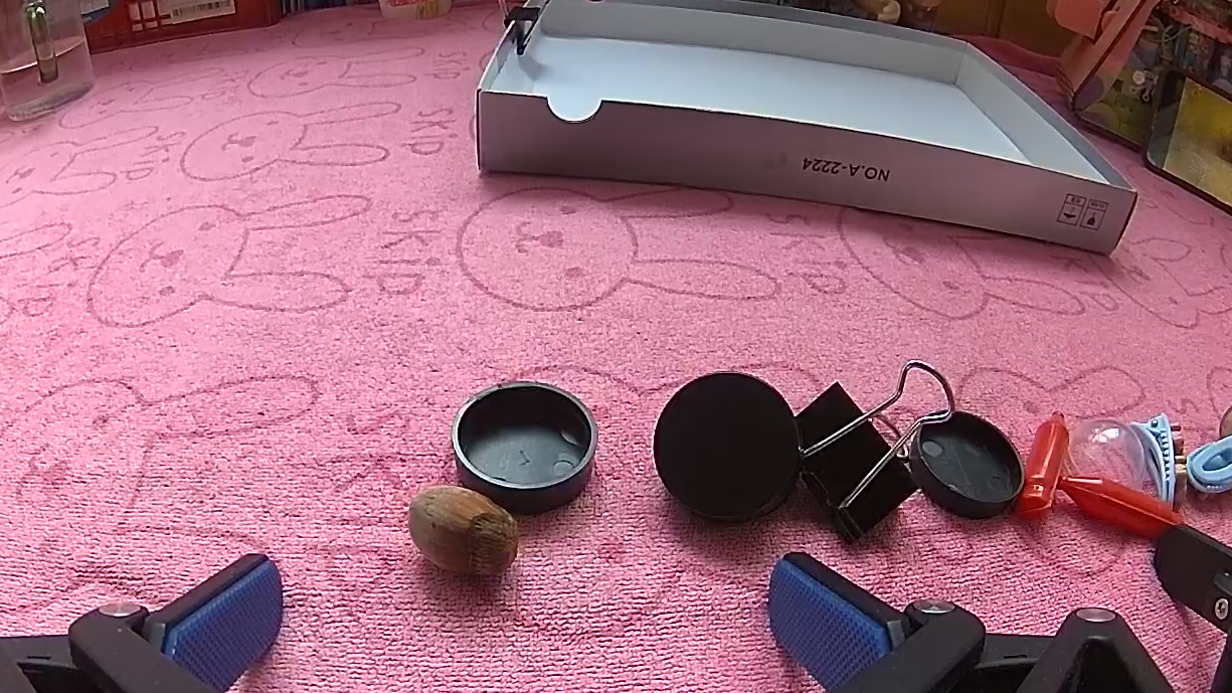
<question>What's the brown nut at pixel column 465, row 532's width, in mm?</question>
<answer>23 millimetres</answer>
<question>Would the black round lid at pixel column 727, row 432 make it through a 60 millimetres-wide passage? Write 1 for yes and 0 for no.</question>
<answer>1</answer>
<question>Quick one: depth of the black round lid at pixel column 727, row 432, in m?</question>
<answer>0.16 metres</answer>
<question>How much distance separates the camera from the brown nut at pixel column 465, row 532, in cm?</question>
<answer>15 centimetres</answer>
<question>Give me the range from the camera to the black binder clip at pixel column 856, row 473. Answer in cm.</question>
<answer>16 centimetres</answer>
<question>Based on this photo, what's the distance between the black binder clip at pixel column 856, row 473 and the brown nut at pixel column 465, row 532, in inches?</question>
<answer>4 inches</answer>
